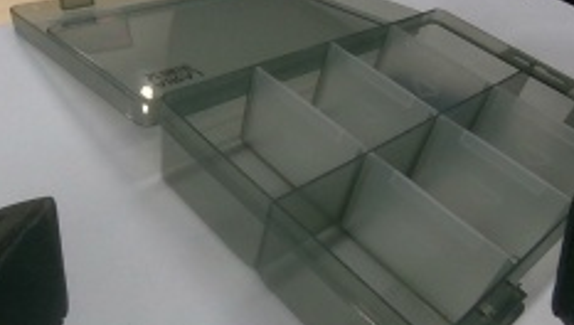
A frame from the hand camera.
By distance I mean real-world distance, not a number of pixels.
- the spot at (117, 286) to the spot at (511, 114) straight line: 19.3 cm
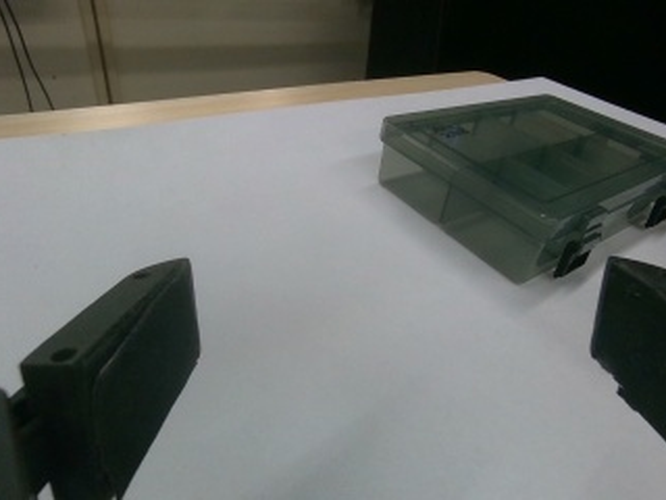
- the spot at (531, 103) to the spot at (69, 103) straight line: 132.6 cm
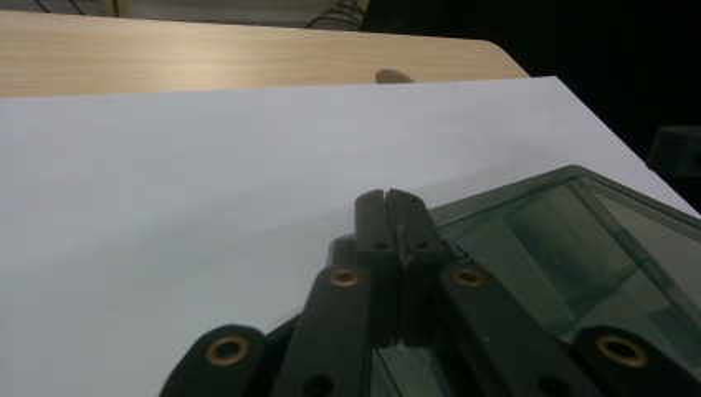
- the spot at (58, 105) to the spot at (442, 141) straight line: 24.0 cm
